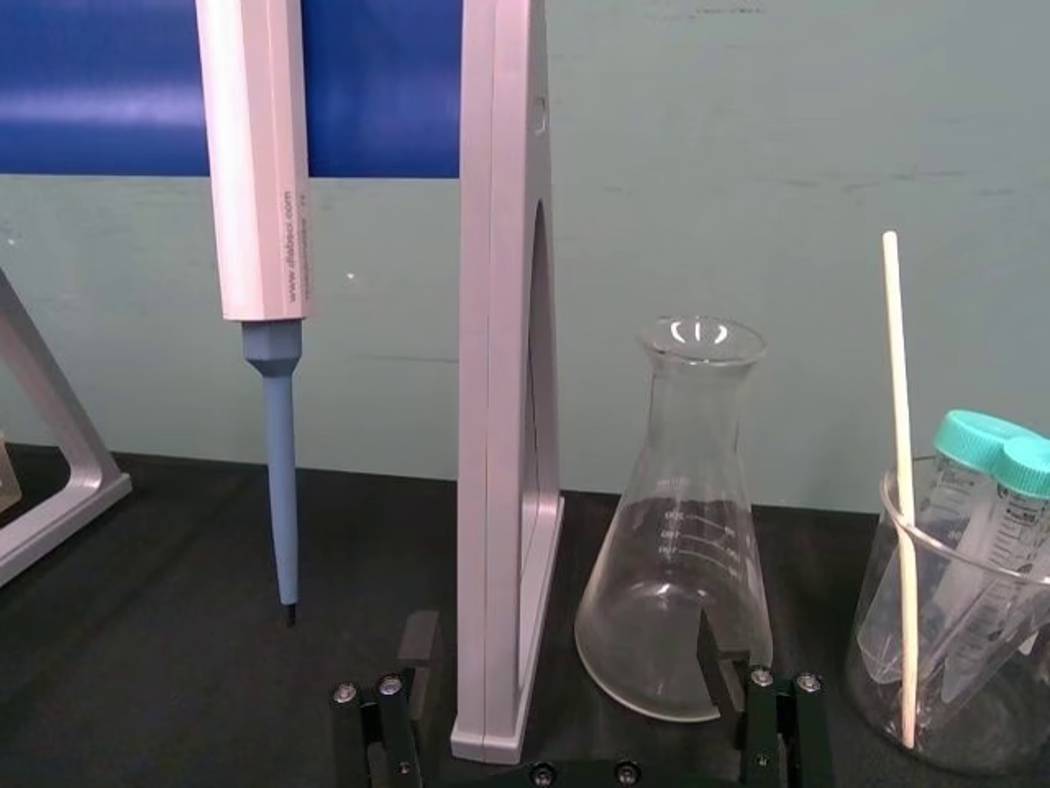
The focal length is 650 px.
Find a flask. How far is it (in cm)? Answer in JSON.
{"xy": [683, 542], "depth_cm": 22.7}
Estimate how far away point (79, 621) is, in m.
0.311
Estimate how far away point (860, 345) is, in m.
0.588
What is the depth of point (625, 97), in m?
0.534
